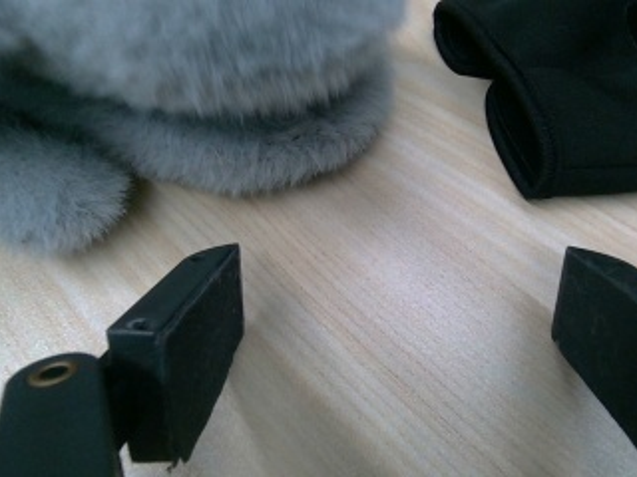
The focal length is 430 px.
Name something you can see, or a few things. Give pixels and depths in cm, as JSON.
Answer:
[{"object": "black fabric glove", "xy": [634, 90], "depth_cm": 11.6}]

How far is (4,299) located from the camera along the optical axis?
0.385 feet

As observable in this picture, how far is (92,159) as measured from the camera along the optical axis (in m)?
0.116

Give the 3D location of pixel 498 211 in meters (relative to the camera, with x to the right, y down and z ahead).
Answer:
(0.051, -0.008, 0.118)

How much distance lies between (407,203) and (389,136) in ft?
0.085

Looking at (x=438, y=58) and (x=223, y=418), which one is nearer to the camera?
(x=223, y=418)

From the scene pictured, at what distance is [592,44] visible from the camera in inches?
4.88

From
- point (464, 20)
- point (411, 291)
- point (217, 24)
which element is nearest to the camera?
point (217, 24)

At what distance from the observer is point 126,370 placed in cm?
6.0

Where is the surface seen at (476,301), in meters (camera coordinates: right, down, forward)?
(0.040, 0.016, 0.106)

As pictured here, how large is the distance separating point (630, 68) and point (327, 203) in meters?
0.100

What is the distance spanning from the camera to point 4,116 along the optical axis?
114 mm

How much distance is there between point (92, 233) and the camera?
11.1 cm

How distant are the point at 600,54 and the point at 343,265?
0.332ft

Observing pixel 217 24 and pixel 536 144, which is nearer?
pixel 217 24

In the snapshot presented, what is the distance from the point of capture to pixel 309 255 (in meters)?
0.116

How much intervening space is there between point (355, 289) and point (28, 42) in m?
0.088

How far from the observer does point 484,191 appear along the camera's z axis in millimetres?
121
